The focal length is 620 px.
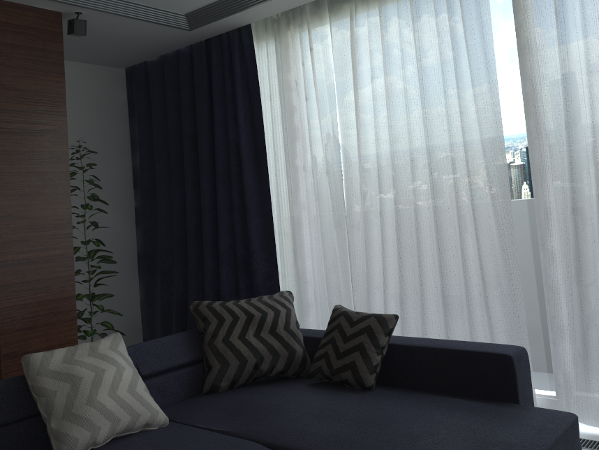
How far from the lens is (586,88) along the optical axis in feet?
9.76

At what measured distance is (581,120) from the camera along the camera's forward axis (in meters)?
3.00

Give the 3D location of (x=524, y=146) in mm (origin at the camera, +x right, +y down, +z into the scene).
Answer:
(1236, -429, 3335)

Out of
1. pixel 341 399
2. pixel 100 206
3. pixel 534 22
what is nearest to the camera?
pixel 341 399

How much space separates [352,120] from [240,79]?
1008mm

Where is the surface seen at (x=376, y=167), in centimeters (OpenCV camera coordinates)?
(49, -36, 389)

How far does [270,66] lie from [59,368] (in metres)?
2.58

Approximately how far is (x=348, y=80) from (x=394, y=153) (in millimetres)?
607

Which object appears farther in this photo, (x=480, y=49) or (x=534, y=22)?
(x=480, y=49)

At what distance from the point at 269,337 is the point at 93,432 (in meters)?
1.04

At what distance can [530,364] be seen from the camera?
3.32 metres

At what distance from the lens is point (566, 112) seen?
2.97 metres

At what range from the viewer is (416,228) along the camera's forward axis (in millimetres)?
3681

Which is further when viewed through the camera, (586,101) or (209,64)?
(209,64)

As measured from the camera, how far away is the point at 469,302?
350cm

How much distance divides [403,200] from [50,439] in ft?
7.32

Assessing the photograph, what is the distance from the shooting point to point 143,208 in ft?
17.3

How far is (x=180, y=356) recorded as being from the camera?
10.6 feet

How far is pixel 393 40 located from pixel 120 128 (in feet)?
8.81

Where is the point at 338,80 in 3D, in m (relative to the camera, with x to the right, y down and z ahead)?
(0.26, -0.95, 3.98)

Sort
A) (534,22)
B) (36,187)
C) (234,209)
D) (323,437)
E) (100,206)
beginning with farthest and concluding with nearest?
(100,206) > (234,209) > (36,187) > (534,22) > (323,437)

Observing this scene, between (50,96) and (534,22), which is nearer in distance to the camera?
(534,22)

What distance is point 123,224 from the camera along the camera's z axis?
531 centimetres
